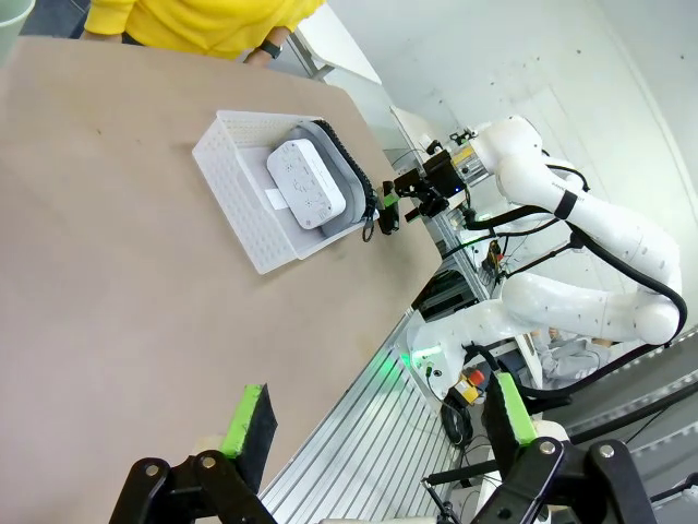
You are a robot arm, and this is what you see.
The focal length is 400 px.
### In the actual world, the spot at pixel (552, 467) is how far from the basket near (236, 202)? In metres, please. Reply in plain English.
A straight line from the spot at pixel (552, 467) to the basket near (236, 202) would be 0.464m long.

### Estimate the camera's range to the basket near (236, 202). In metres, please. Reply in plain English.
As far as I can tell, the basket near (236, 202) is 0.479m from the camera.

### Of the spot at pixel (505, 161) and the spot at pixel (648, 23), which sits deeper in the scene? Reply in plain English.
Of the spot at pixel (505, 161) and the spot at pixel (648, 23), the one with the larger depth is the spot at pixel (648, 23).

### In the actual world, the spot at pixel (505, 161) is how far from the spot at pixel (171, 454)? In metres, please. Reply in plain English.
In the real scene, the spot at pixel (505, 161) and the spot at pixel (171, 454) are separated by 0.682m, point to point.

